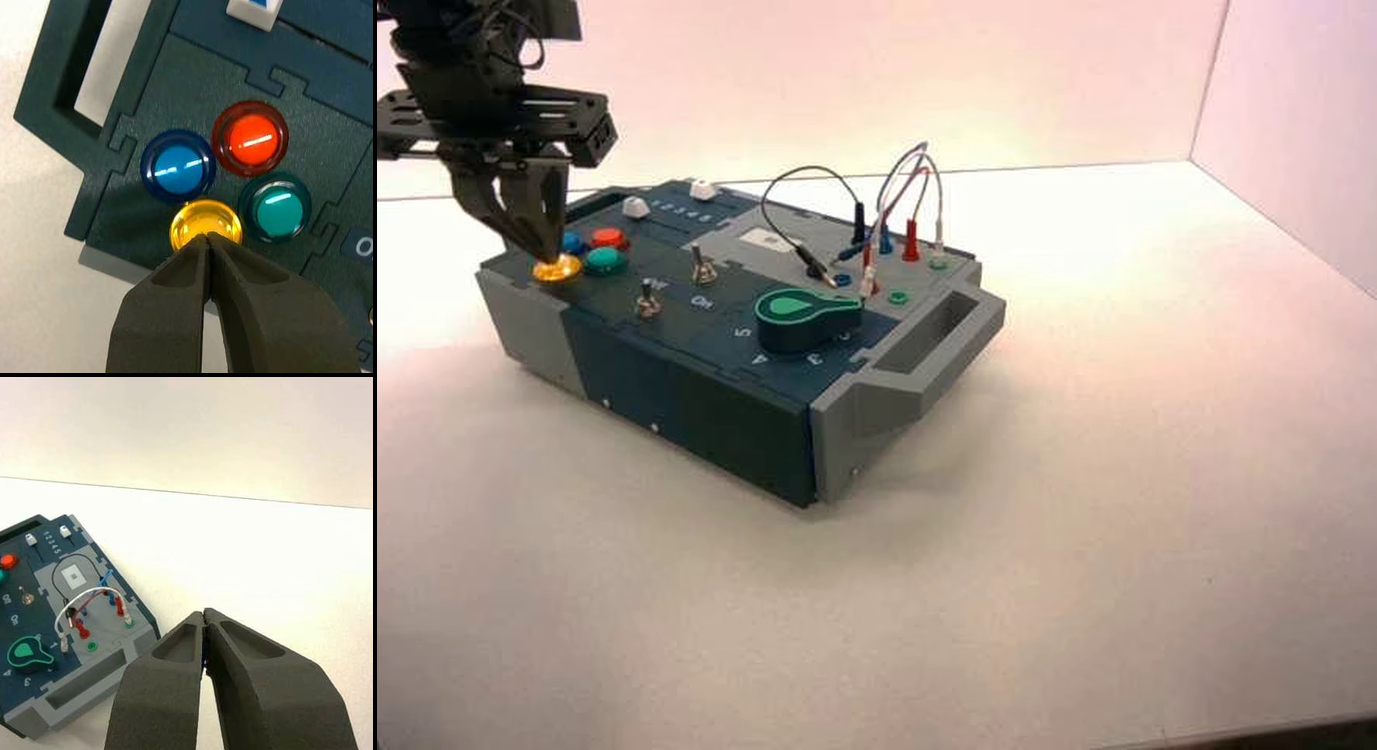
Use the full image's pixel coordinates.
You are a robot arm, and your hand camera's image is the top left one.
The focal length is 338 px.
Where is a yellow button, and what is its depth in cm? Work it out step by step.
Position in the image: (206, 220)
Opposite edges: (169, 227), (240, 219)
Size in pixels = sqrt((240 - 169)^2 + (227 - 219)^2) = 71 px
Physical size ≈ 3.2 cm
Distance = focal length * physical size / size in pixels = 338 * 3.2 / 71 = 15.2 cm
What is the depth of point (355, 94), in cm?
14.3
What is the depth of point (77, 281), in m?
0.25
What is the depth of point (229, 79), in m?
0.14
